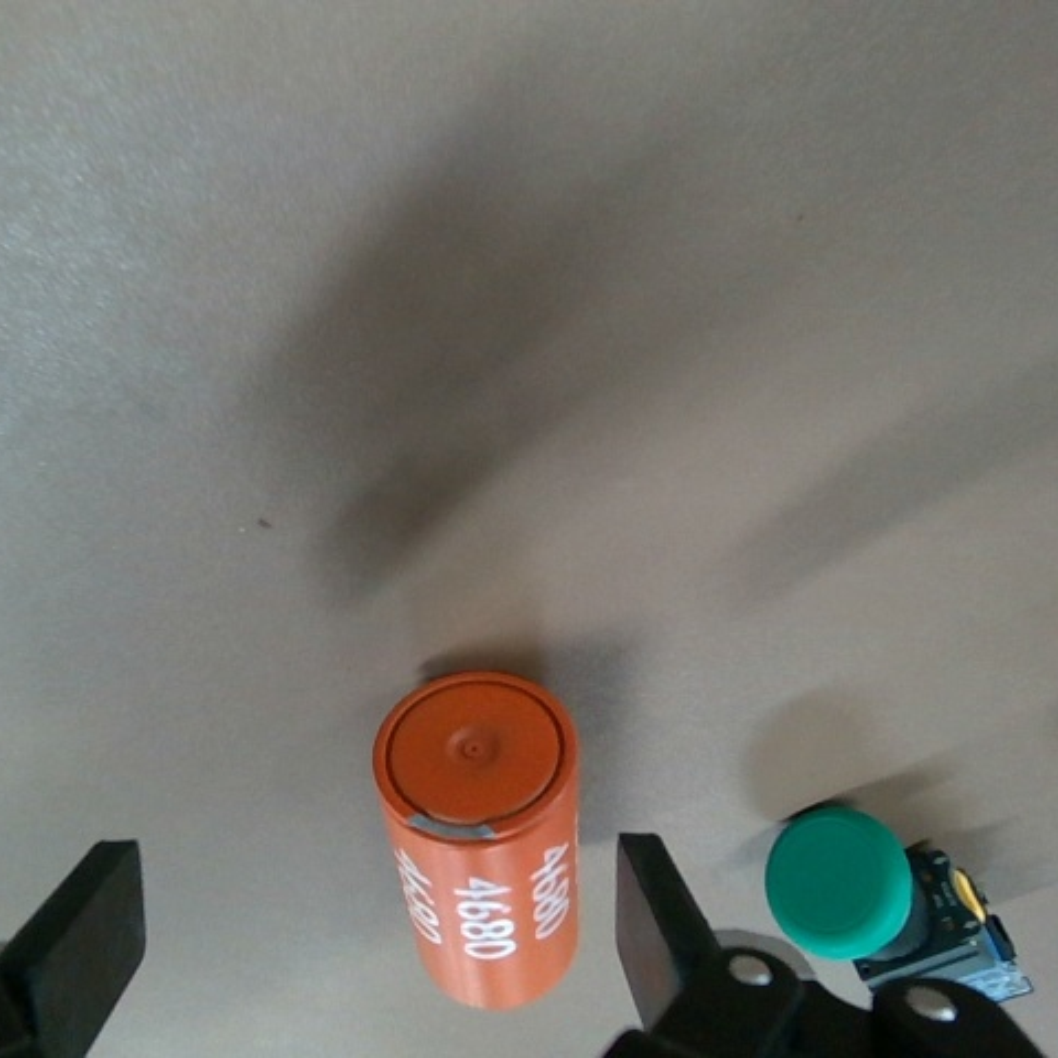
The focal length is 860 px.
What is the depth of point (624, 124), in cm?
13.0
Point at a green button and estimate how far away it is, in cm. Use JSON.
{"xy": [838, 882], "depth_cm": 21.9}
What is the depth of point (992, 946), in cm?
22.9
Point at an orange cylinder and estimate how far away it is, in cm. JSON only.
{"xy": [477, 750], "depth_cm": 18.7}
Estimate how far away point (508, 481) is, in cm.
17.0
